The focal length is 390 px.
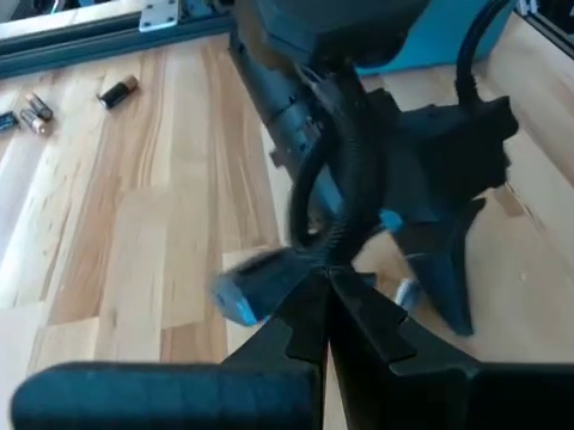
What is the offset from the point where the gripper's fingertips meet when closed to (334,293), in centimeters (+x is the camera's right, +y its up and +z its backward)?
(-0.2, 0.2, 2.1)

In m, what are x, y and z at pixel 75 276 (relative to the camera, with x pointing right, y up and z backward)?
(-0.158, -0.046, -0.292)

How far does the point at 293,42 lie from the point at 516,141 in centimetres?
26.2

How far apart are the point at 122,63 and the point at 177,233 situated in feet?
0.98

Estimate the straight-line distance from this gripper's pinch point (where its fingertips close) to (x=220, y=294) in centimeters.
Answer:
7.5

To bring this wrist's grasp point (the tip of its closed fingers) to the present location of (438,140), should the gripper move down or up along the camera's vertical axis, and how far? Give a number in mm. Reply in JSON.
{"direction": "up", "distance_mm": 48}

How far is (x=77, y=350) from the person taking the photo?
255 mm

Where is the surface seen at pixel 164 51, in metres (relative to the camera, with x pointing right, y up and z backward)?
(-0.155, 0.207, -0.495)

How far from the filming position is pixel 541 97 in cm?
34.5

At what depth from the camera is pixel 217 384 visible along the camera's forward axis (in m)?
0.04

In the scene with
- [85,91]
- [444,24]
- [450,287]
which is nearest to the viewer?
[450,287]

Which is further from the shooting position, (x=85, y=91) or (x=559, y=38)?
(x=85, y=91)

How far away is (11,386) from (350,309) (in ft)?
0.87

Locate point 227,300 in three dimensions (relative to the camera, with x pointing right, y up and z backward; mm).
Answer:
(-25, -37, -166)

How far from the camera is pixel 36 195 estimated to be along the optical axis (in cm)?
35.7

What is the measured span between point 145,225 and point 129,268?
4.0 cm

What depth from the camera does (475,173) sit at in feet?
0.51

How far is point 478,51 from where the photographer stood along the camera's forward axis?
385 millimetres

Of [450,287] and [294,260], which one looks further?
[450,287]

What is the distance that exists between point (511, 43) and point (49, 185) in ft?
1.60

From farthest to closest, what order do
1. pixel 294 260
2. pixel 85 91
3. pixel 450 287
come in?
pixel 85 91 → pixel 450 287 → pixel 294 260

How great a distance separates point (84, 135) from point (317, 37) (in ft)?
1.17

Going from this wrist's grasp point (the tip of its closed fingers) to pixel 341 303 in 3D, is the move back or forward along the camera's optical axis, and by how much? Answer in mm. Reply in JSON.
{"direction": "back", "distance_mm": 24}

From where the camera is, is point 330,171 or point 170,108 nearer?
point 330,171

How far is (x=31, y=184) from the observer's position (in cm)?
36.7

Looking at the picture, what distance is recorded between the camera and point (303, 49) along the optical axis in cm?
13.5

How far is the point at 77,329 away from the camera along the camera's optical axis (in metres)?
0.26
